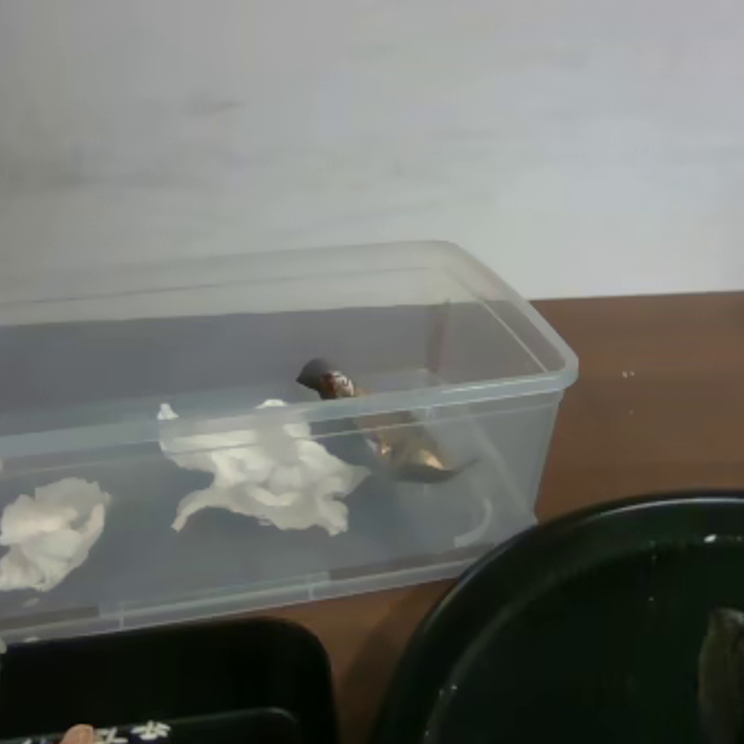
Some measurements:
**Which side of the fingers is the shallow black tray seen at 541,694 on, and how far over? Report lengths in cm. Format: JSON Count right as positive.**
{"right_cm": 7.6}

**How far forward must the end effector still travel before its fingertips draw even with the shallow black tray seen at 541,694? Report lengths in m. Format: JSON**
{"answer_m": 0.133}

